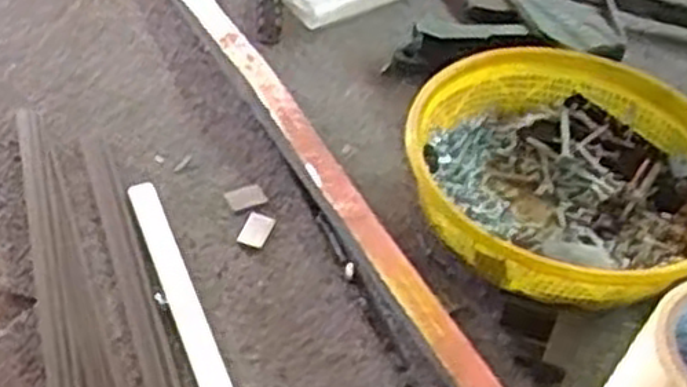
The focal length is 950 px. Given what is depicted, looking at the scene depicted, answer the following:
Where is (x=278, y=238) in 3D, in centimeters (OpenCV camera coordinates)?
(-4.1, 2.8, 59.4)

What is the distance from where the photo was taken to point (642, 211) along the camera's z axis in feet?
1.987

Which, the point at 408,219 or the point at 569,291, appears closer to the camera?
the point at 569,291

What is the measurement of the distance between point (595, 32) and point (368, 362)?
31.4cm

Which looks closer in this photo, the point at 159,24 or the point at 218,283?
the point at 218,283

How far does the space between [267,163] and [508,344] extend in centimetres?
19.7

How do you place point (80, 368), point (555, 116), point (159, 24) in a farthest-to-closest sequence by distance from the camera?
point (159, 24) > point (555, 116) > point (80, 368)

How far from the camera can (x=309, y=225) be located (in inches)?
23.76

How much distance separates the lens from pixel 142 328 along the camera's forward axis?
0.529 m

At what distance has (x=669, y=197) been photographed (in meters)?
0.608

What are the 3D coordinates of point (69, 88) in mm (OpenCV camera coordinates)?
(-199, -76, 673)

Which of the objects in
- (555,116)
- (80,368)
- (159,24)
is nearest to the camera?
(80,368)

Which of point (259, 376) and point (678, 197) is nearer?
point (259, 376)

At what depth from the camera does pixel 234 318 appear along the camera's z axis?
0.545 meters

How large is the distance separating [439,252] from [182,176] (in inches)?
6.76

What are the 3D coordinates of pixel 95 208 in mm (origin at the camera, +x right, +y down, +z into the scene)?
(-158, 10, 593)

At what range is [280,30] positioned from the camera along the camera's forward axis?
72.7 centimetres

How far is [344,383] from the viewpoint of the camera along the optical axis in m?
0.523

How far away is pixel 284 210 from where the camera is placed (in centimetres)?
60.9

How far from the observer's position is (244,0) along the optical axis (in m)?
0.755

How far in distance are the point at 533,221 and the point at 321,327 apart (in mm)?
151

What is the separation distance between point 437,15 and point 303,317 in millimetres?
306

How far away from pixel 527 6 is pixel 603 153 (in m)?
0.152
